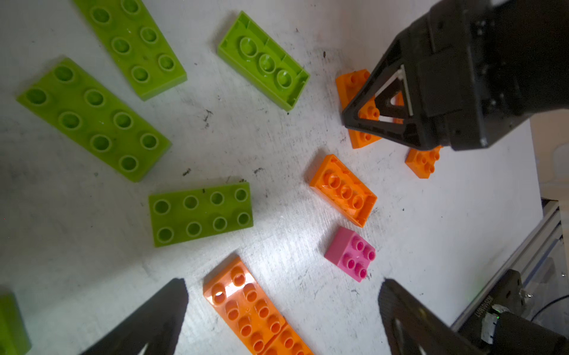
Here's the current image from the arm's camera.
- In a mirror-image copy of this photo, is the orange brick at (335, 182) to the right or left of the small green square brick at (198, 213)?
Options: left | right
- left
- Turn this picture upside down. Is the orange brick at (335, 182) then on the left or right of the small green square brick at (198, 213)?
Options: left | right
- left
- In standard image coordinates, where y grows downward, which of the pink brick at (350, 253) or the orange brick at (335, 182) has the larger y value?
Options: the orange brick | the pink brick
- the pink brick
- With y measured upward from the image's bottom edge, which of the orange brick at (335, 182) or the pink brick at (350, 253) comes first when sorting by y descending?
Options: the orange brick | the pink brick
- the orange brick
